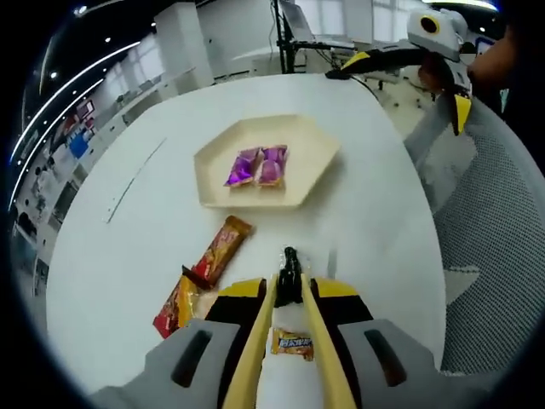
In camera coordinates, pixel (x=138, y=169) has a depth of 33.4 cm.
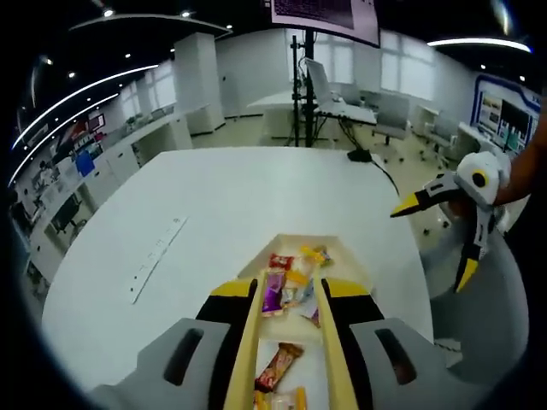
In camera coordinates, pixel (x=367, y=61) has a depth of 289.2 cm.
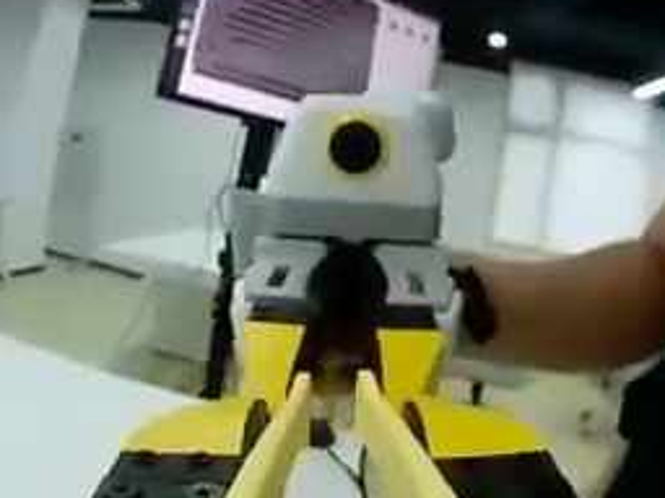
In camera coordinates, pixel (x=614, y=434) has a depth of 283.7 cm.
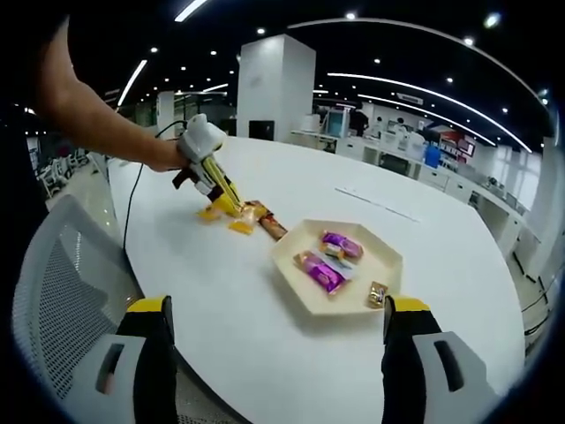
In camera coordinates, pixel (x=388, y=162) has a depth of 280.8 cm.
